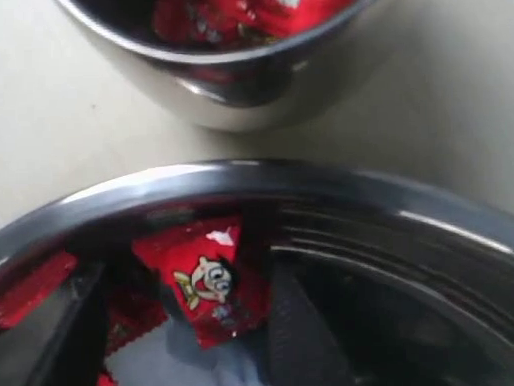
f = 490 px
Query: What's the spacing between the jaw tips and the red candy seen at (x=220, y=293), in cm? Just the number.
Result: 0.7
